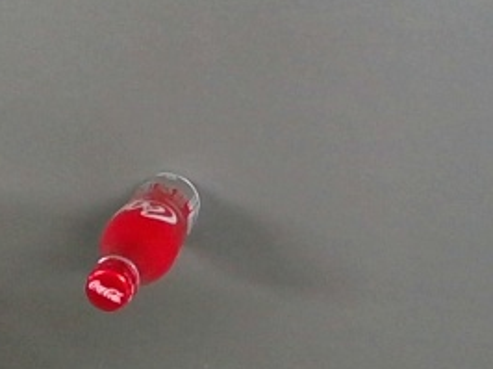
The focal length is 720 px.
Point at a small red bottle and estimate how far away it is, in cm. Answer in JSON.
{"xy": [143, 238], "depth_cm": 46.4}
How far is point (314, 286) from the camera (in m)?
0.600
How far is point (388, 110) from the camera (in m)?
0.564
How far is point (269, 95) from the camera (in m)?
0.568
